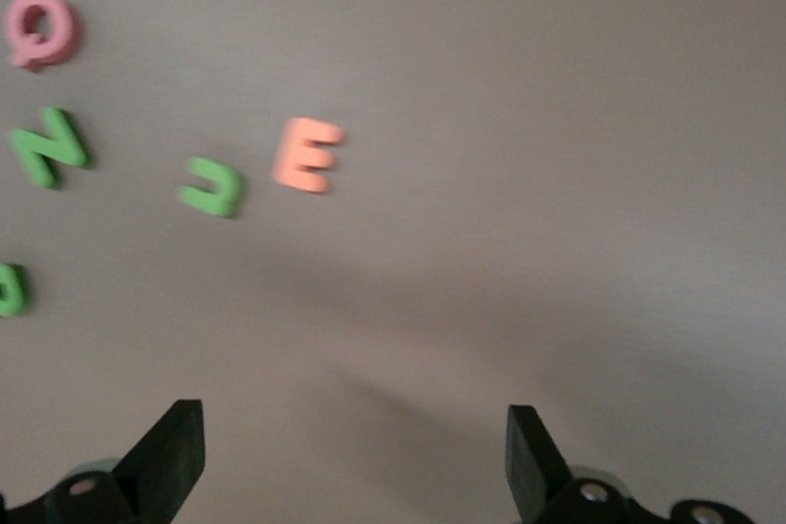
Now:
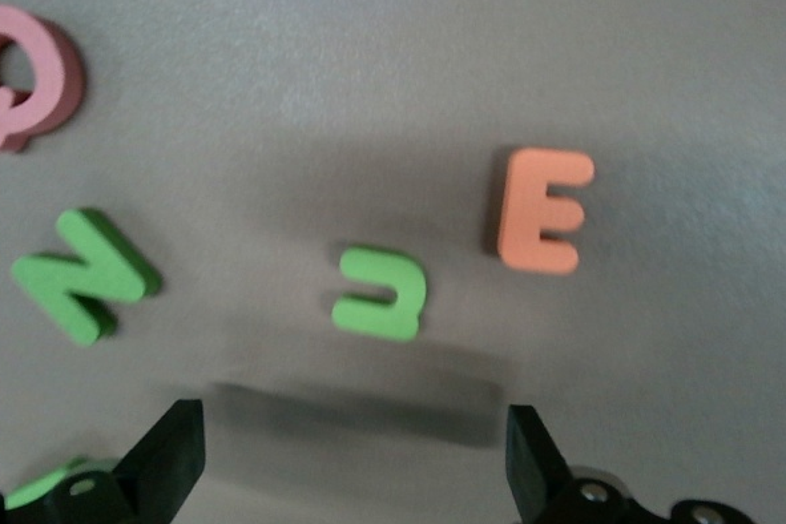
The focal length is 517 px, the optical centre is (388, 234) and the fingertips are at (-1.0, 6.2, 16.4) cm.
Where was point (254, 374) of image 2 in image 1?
[133, 222]
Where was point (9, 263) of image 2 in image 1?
[7, 130]
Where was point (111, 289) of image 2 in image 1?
[63, 156]
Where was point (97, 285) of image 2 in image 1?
[56, 152]
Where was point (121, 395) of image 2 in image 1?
[54, 223]
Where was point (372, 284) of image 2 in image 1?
[205, 180]
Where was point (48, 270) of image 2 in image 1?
[28, 138]
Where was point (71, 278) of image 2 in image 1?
[40, 145]
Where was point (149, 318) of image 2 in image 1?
[82, 180]
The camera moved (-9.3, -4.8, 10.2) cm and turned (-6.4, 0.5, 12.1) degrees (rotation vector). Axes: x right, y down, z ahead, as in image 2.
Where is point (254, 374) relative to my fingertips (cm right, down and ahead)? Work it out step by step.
Same point in image 1: (133, 222)
Lens distortion: small
Without the rotation = (133, 222) rotated by (6.4, -0.5, -12.1) degrees = (124, 219)
Disparity in y = 219 - 374 = -155 px
Pixels from centre = 219 - 234 = -15 px
Depth = (focal length * move down - pixels from centre * move ahead) / disparity = (517 * (-4.8) - (-15) * 10.2) / (-155) = (-2481.6 - (-153)) / (-155) = -2328.6 / (-155) = 15.0 cm
Right of the camera = (x - centre x) * depth / focal length = (254 - 388) * 15.0 / 517 = -3.9 cm
Down from the camera = (y - centre y) * depth / focal length = (374 - 234) * 15.0 / 517 = 4.1 cm
Offset = (right, down, depth) - fingertips = (-3.9, 4.1, 15.0) - (-1.0, 6.2, 16.4) = (-2.9, -2.1, -1.4) cm
Between the fingers? no
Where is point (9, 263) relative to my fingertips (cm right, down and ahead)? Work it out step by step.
Same point in image 1: (7, 130)
Lens distortion: small
Without the rotation = (7, 130) rotated by (6.4, -0.5, -12.1) degrees = (-28, 154)
Disparity in y = 154 - 263 = -109 px
Pixels from centre = 154 - 234 = -80 px
Depth = (focal length * move down - pixels from centre * move ahead) / disparity = (517 * (-4.8) - (-80) * 10.2) / (-109) = (-2481.6 - (-816)) / (-109) = -1665.6 / (-109) = 15.3 cm
Right of the camera: about -11.4 cm
Down from the camera: about 0.9 cm
Offset = (right, down, depth) - fingertips = (-11.4, 0.9, 15.3) - (-1.0, 6.2, 16.4) = (-10.4, -5.3, -1.1) cm
Between the fingers? no
